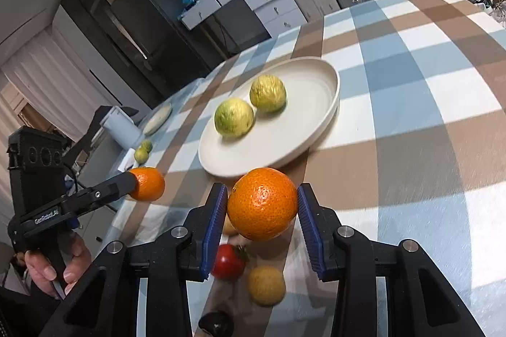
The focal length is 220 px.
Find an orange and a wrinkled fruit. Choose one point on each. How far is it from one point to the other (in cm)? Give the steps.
Orange: at (261, 204), depth: about 10.1 cm
Wrinkled fruit: at (265, 284), depth: about 11.7 cm
Difference across the image: about 6.1 cm
Depth difference = 11.7 - 10.1 = 1.6 cm
Total distance = sqrt(difference across the image^2 + depth difference^2) = sqrt(6.1^2 + 1.6^2) = 6.3 cm
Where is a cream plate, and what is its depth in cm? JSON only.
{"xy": [278, 137], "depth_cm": 24.5}
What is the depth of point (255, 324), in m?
0.116
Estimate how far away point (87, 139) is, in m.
1.526
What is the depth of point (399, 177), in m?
0.137
